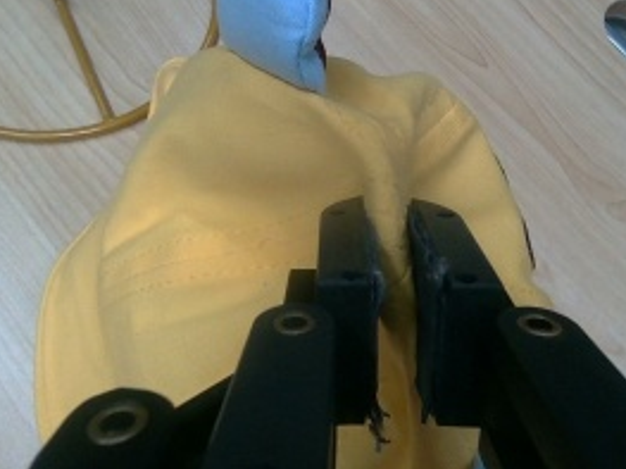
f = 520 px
Input: What's the distance from my viewpoint to point column 503, row 120, in cm? Round it.
Output: The camera is 27 cm from point column 503, row 120.
Input: how much farther is point column 612, row 13 compared to point column 481, row 205
Measure in cm. Round it.
Output: 16 cm farther.
Input: What's the range from the camera to point column 424, row 344, in cm? Round it.
Output: 9 cm or so.
Input: What's the extra depth of point column 77, row 63 beyond point column 346, row 360, in cm? Round it.
Output: Point column 77, row 63 is farther by 17 cm.
Input: Say whether point column 536, row 115 is located less than 70 cm from the camera that shot this. Yes or no?
Output: Yes
Input: distance from point column 536, row 115 to point column 346, row 360, in cm? Round it.
Output: roughly 24 cm
